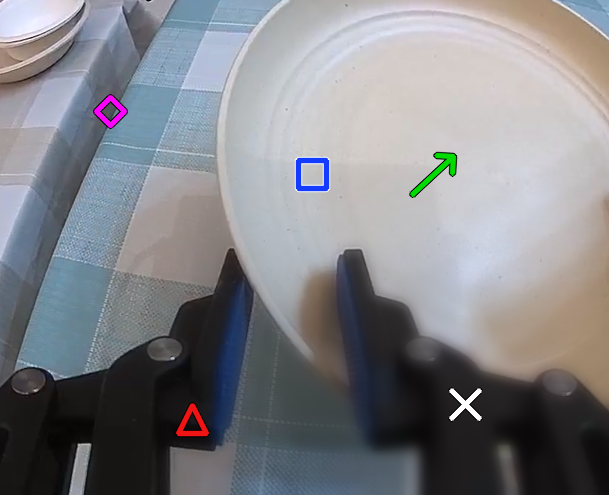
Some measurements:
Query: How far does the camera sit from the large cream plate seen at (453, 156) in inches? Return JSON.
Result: {"result_in": 7.3}
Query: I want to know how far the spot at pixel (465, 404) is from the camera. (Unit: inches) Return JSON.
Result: {"result_in": 2.8}
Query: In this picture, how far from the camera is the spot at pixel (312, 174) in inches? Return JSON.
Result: {"result_in": 6.5}
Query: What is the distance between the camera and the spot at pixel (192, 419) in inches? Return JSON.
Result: {"result_in": 2.9}
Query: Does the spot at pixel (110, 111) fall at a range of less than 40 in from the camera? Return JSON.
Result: {"result": true}
